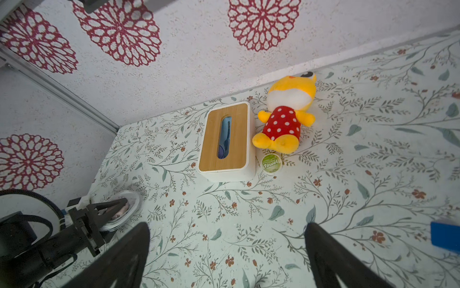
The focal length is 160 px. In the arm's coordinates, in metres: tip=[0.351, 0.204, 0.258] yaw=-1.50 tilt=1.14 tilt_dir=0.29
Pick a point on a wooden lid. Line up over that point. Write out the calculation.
Wooden lid: pixel (224, 139)
Where the gripper would land: (289, 255)
Gap right in the image ≈ -0.102 m
Gap up in the image ≈ 0.223 m
Image right, in the arm's axes = (cos(yaw), sin(yaw)) = (cos(-1.50), sin(-1.50)) = (0.071, -0.997)
Image up, in the arm's axes = (-sin(yaw), cos(yaw)) = (0.997, 0.071)
Move = gap right · image right + gap up · image up = -0.102 · (0.071, -0.997) + 0.223 · (0.997, 0.071) = (0.215, 0.118) m
Goal = tip + move = (0.351, 0.204) + (0.215, 0.118) = (0.566, 0.322) m
Length of the move = √(0.215² + 0.118²) = 0.245 m
Lined up already (within 0.02 m)? 0.245 ≥ 0.02, so no
